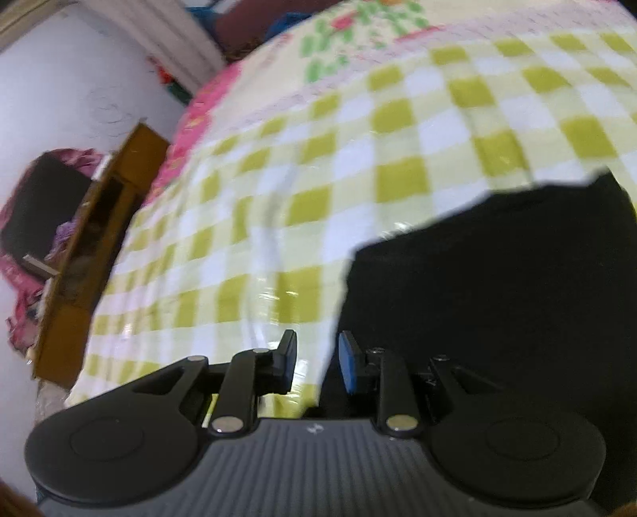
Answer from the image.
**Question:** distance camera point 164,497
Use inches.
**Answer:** 1.3

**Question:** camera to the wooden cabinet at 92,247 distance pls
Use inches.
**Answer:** 41.3

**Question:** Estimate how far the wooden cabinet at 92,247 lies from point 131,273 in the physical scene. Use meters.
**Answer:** 0.709

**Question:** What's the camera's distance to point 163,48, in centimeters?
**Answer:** 149.4

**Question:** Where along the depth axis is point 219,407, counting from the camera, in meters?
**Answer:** 0.062

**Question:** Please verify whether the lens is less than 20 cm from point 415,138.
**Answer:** Nope

